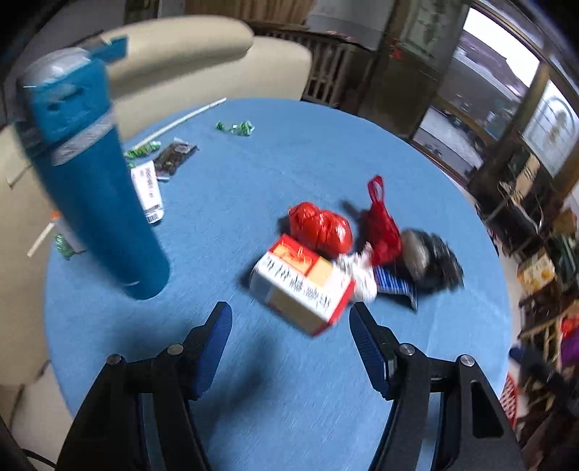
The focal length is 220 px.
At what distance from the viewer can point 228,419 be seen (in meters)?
0.146

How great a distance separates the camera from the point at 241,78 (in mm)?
493

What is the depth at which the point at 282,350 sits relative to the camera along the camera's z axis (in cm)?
19.1

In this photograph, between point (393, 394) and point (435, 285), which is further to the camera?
point (435, 285)

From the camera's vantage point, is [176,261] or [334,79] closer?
[176,261]

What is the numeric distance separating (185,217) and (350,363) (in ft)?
0.818

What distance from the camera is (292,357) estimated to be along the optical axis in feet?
0.618

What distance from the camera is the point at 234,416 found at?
148 mm

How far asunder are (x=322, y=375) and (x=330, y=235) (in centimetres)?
14.2

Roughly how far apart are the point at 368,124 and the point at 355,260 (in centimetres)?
52.7

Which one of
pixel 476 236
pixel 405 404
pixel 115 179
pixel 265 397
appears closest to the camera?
pixel 405 404

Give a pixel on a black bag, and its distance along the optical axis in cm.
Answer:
(431, 257), 19.5 cm

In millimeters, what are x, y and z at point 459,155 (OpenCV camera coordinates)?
(2317, -1256, 2133)

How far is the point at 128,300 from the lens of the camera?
7.22 inches

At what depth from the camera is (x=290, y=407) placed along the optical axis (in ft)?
0.529

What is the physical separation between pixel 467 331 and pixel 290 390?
10.59 inches

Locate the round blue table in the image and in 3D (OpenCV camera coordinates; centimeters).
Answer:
[253, 399], at (-3.0, 13.1, 16.1)

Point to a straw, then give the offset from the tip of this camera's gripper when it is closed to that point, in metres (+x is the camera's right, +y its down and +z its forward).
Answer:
(177, 123), offset (-0.234, -0.302, 0.246)

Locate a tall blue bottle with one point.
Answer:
[94, 181]

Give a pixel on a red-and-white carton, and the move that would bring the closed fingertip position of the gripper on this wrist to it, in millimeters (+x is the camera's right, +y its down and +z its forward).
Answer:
[304,286], offset (14, -4, 50)

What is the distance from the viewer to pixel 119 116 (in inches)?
11.77

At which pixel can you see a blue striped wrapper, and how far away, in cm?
(394, 286), 22.7 cm

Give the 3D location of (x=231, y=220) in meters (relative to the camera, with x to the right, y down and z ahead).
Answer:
(-0.068, -0.035, 0.263)
